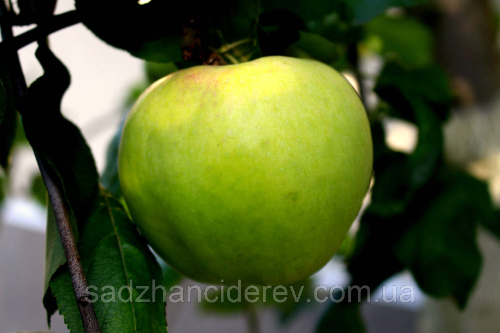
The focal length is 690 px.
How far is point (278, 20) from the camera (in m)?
0.251
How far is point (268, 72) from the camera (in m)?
0.233
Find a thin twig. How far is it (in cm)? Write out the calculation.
Position in the image: (70, 250)
Endpoints: (36, 151), (93, 331)
Span in pixels = sqrt((93 - 36)**2 + (331 - 151)**2) = 189 px
True span ~ 5.9 cm
Distance = focal length * true span / span in pixels = 690 * 5.9 / 189 = 21.5 cm
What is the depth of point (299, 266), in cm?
24.0
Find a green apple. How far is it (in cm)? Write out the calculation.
Position in the image: (246, 168)
Endpoints: (124, 192), (370, 144)
Span in pixels = sqrt((370 - 124)**2 + (192 - 144)**2) = 251 px
True span ~ 8.3 cm
Distance = focal length * true span / span in pixels = 690 * 8.3 / 251 = 22.8 cm
